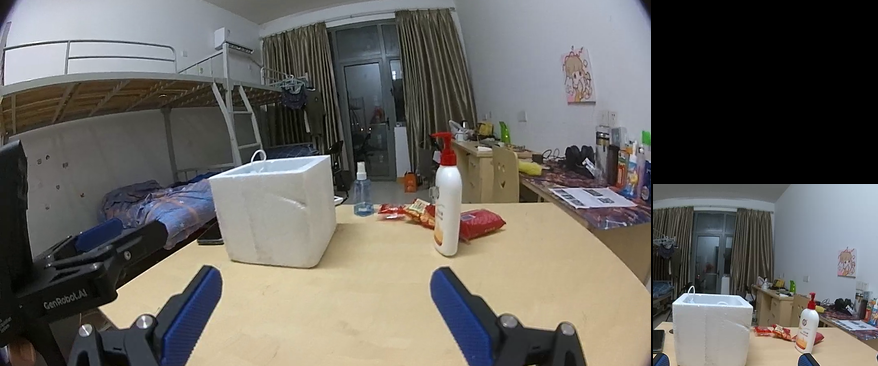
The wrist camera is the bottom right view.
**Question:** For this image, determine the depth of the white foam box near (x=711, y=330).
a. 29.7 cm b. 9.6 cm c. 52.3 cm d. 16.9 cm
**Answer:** a

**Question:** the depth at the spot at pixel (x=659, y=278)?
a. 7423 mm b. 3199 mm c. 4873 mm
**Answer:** b

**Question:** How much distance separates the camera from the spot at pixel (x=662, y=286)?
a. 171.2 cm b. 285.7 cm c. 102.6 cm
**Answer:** b

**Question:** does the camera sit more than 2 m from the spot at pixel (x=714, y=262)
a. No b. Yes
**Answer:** b

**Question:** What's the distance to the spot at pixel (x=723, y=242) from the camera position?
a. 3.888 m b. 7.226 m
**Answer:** a

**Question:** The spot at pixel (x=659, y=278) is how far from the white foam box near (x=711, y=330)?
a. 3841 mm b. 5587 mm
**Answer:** a

